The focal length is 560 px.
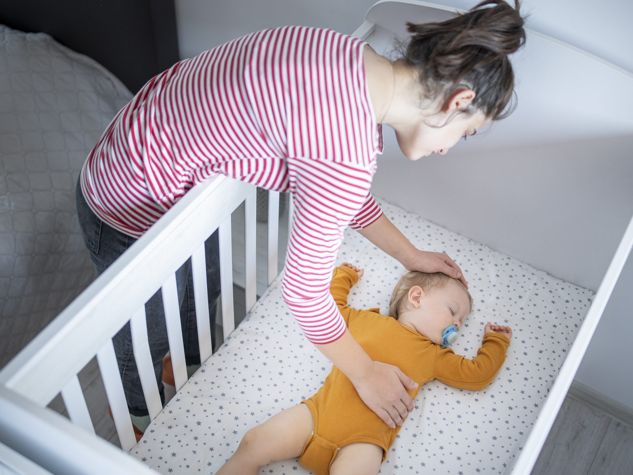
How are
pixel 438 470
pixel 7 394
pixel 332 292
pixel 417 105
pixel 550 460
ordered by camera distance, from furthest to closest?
pixel 550 460
pixel 332 292
pixel 438 470
pixel 417 105
pixel 7 394

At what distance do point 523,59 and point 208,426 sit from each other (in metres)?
0.95

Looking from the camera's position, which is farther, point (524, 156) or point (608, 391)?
point (608, 391)

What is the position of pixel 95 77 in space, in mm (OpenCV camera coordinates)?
(-631, -457, 1599)

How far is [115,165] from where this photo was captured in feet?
2.78

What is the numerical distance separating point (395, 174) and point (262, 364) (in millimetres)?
620

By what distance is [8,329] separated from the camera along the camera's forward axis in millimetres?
1317

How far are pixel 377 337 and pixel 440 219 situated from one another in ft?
1.54

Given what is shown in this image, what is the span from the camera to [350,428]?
98 cm

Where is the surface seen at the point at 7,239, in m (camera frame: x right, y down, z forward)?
(-0.72, 0.00, 1.30)

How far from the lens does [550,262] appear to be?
4.43 feet

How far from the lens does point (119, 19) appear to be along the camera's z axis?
1.51 meters

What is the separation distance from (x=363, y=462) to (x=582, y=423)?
89cm

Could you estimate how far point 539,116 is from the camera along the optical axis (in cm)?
119

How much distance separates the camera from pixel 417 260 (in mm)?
1211

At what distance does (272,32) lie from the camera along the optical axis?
75 cm

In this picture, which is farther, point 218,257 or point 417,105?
point 218,257

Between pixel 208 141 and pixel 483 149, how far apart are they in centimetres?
76

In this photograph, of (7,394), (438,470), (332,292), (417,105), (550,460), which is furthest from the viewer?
(550,460)

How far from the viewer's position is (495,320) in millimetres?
1251

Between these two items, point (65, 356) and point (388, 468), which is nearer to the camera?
point (65, 356)

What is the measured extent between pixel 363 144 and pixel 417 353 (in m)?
0.56

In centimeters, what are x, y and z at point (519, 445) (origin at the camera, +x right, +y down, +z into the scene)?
(38, 39, 105)
